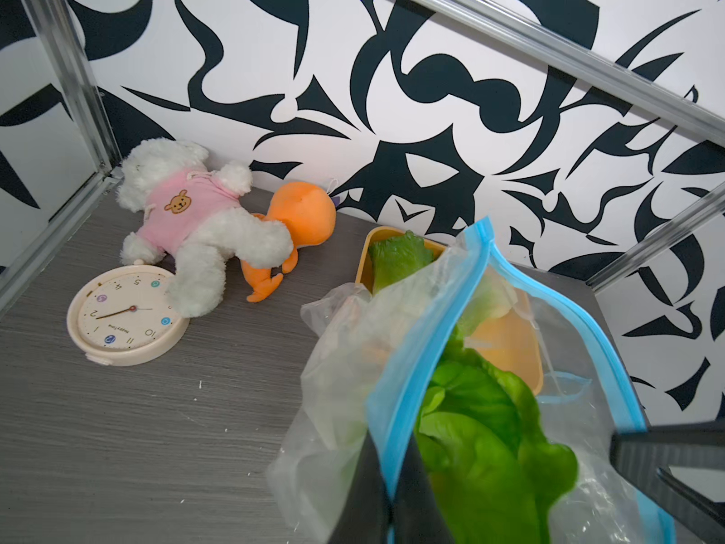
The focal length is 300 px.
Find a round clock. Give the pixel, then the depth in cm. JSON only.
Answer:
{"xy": [127, 315], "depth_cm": 41.5}

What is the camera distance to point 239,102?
51.6 cm

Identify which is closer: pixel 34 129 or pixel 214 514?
pixel 214 514

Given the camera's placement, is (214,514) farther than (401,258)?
No

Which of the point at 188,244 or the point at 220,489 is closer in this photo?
the point at 220,489

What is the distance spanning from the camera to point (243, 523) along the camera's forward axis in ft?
1.20

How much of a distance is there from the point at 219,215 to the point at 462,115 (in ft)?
1.40

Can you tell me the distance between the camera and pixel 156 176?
46.7cm

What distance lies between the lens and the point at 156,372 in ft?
1.37

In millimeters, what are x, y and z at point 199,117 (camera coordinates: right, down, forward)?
(-280, -252, 539)

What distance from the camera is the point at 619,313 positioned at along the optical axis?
750mm

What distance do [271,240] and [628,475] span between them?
0.41m

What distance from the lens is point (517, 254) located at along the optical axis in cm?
77.2

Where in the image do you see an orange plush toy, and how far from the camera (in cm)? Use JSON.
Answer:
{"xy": [303, 216], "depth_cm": 50.5}

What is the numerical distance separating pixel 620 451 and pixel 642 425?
1.5 cm

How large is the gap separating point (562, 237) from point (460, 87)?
459 mm

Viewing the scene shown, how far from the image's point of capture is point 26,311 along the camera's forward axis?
41.5 cm

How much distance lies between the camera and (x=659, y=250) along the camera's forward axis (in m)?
0.68

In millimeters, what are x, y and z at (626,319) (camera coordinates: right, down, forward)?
(674, 113, 730)
